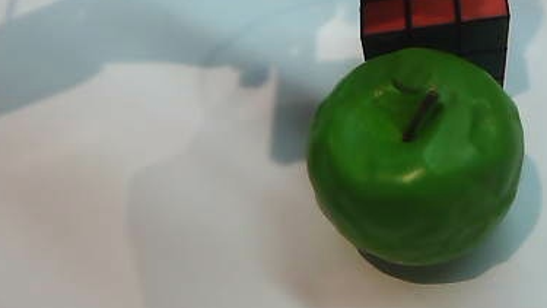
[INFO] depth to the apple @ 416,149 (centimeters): 22.5
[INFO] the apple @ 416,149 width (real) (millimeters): 77
